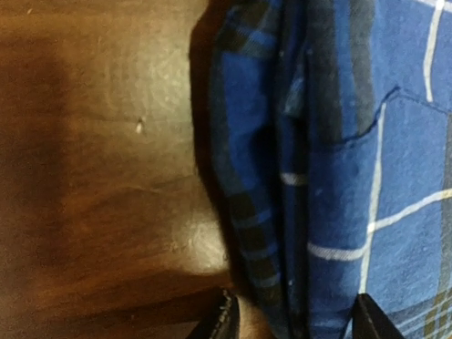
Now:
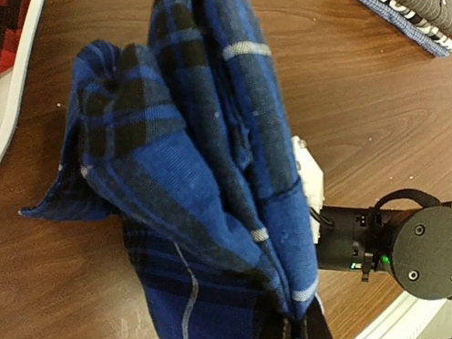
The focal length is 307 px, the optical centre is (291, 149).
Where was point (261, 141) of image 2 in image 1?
moved
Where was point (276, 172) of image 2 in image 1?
moved
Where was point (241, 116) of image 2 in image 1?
moved
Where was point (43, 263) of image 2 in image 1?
out of view
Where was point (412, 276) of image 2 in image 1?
out of view
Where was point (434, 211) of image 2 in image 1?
out of view
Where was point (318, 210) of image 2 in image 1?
out of view
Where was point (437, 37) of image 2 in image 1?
out of view
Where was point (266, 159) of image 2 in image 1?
moved
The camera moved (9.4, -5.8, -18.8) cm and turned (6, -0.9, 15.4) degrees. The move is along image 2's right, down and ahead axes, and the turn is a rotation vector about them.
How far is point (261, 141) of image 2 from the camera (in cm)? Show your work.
Match in image 1: it moved, so can't triangulate
Depth by eye ≈ 7.5 cm
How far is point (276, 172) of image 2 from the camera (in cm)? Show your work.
Match in image 1: it moved, so can't triangulate
Depth by eye ≈ 7.6 cm
